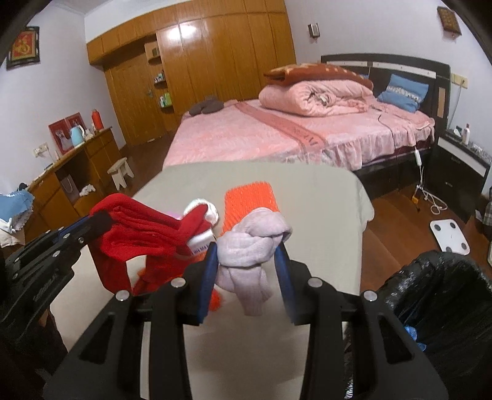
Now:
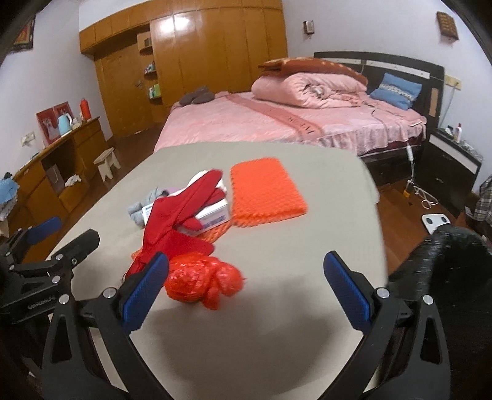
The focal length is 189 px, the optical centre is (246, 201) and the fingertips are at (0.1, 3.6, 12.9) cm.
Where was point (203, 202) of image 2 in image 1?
[192, 233]
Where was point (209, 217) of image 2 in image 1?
[198, 244]
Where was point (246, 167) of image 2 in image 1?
[238, 192]
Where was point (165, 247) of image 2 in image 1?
[163, 269]
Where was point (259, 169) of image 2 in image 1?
[250, 194]
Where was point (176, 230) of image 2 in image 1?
[172, 255]
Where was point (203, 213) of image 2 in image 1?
[192, 241]
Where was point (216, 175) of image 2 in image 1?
[202, 209]
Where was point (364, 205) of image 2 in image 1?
[351, 228]
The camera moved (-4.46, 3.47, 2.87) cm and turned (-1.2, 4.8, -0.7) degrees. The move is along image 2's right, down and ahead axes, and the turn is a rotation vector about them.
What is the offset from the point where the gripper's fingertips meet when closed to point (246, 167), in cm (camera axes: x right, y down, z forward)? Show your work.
In image 1: (238, 192)
Lens distortion: small
Corrected for the turn = (238, 192) rotated by (1.2, -4.8, 0.7) degrees = (222, 188)
Shift in x = 222 − 246 = -24 px
Pixels from centre = 222 − 246 = -24 px
Depth = (focal length × move right − pixels from centre × move ahead) ÷ shift = (189 × (-4.46) − (-24) × 2.87) ÷ (-24) = (-842.94 − (-68.88)) ÷ (-24) = -774.06 ÷ (-24) = 32.3 cm
Right of the camera = (x − centre x) × depth ÷ focal length = (246 − 246) × 32.3 ÷ 189 = 0.0 cm
Down from the camera = (y − centre y) × depth ÷ focal length = (167 − 201) × 32.3 ÷ 189 = -5.8 cm
Offset = (right, down, depth) − fingertips = (0.0, -5.8, 32.3) − (0.1, 3.6, 12.9) = (-0.1, -9.4, 19.4) cm
Would closing now pinch that exact spot? no
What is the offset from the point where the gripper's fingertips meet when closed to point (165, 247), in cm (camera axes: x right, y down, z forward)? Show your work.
In image 1: (163, 269)
Lens distortion: too large to triangulate
Depth ≈ 17.6 cm
Right of the camera ≈ -8.3 cm
Down from the camera ≈ 4.7 cm
Offset = (right, down, depth) − fingertips = (-8.3, 4.7, 17.6) − (0.1, 3.6, 12.9) = (-8.4, 1.1, 4.7) cm
Would closing now pinch that exact spot? no
